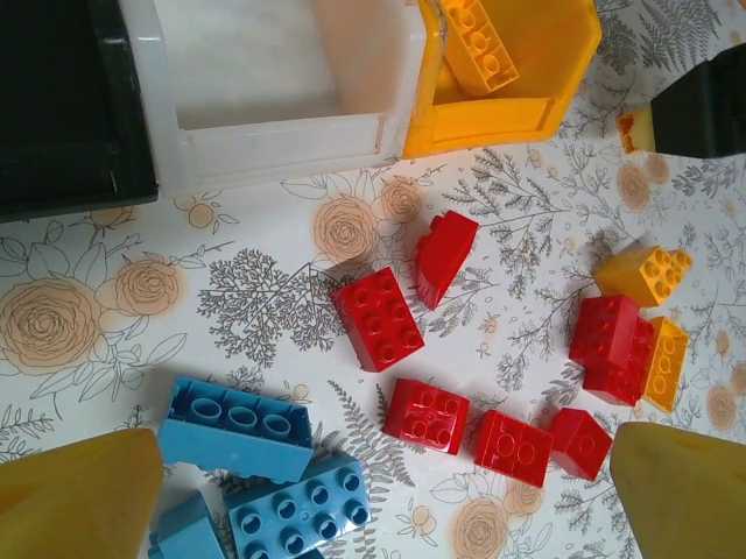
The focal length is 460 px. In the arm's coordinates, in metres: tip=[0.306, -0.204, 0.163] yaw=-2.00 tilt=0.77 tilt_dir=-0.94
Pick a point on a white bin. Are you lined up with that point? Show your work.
White bin: at (265, 90)
Spot straight below the gripper: (260, 404)
Gap right in the image ≈ -0.005 m
Gap up in the image ≈ 0.166 m
Image right, in the arm's axes = (cos(yaw), sin(yaw)) = (cos(-2.00), sin(-2.00)) = (-0.416, -0.909)
Image up, in the arm's axes = (-sin(yaw), cos(yaw)) = (0.909, -0.416)
Move = gap right × image right + gap up × image up = -0.005 × (-0.416, -0.909) + 0.166 × (0.909, -0.416) = (0.153, -0.065) m
Goal = tip + move = (0.306, -0.204) + (0.153, -0.065) = (0.459, -0.269) m
Length of the move = √(0.153² + (-0.065)²) = 0.166 m
Lined up (within 0.02 m)? 0.166 ≥ 0.02, so no
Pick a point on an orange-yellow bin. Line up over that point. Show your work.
Orange-yellow bin: at (550, 37)
Spot straight below the gripper: (260, 404)
Gap right in the image ≈ 0.155 m
Gap up in the image ≈ 0.212 m
Image right, in the arm's axes = (cos(yaw), sin(yaw)) = (cos(-2.00), sin(-2.00)) = (-0.416, -0.909)
Image up, in the arm's axes = (-sin(yaw), cos(yaw)) = (0.909, -0.416)
Move = gap right × image right + gap up × image up = 0.155 × (-0.416, -0.909) + 0.212 × (0.909, -0.416) = (0.128, -0.229) m
Goal = tip + move = (0.306, -0.204) + (0.128, -0.229) = (0.434, -0.433) m
Length of the move = √(0.128² + (-0.229)²) = 0.262 m
Lined up to begin with (within 0.02 m)? 0.262 ≥ 0.02, so no
